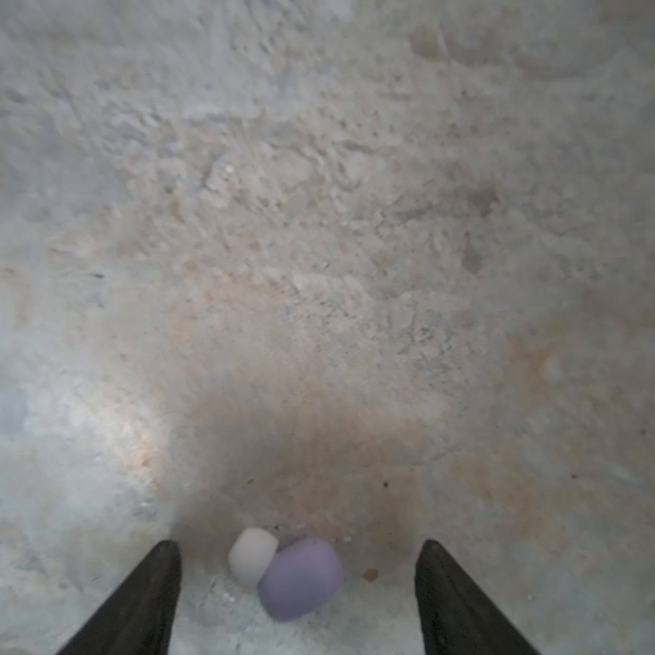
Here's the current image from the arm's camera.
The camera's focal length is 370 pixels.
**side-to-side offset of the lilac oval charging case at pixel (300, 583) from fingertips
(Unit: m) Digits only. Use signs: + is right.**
0.003

